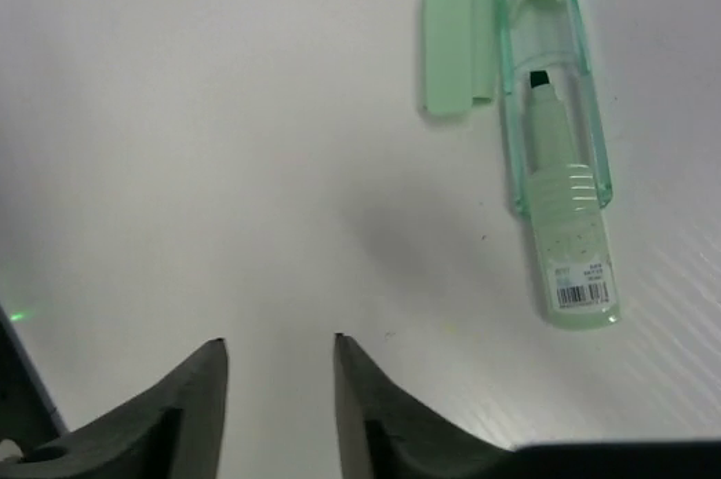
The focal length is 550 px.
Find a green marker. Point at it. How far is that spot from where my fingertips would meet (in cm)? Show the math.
Where the fingertips would meet: at (280, 348), depth ≈ 14.9 cm
Green marker: at (561, 185), depth ≈ 15.9 cm
Forward = object depth - fingertip depth = 15.9 - 14.9 = 1.0 cm
Right of the fingertips ≈ 8.2 cm
Down from the fingertips ≈ -4.6 cm
Distance = sqrt(forward^2 + right^2 + down^2) = sqrt(1.0^2 + 8.2^2 + (-4.6)^2) = 9.5 cm
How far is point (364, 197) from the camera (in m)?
0.20
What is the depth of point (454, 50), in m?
0.17
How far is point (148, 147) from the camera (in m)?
0.26
